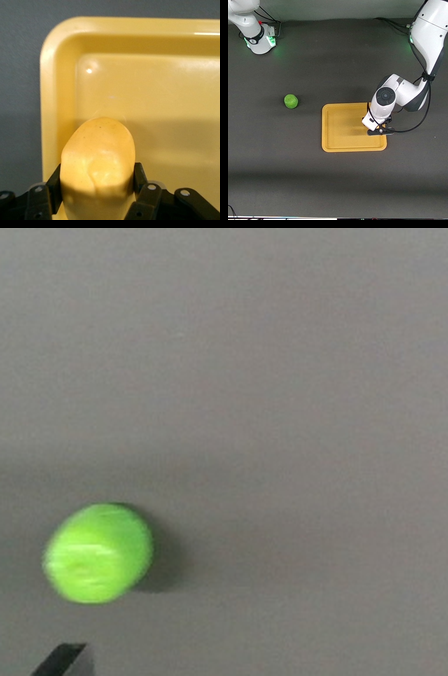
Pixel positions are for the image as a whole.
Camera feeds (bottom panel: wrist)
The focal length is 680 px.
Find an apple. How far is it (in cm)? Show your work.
Pixel: (99, 554)
Endpoints: (60, 594), (139, 515)
Size in pixels = sqrt((139 - 60)**2 + (594 - 515)**2) = 112 px
True size ~ 8.7 cm
Depth = focal length * true size / size in pixels = 680 * 8.7 / 112 = 52.8 cm
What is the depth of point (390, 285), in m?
0.54
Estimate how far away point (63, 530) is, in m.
0.54
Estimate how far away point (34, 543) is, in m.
0.59
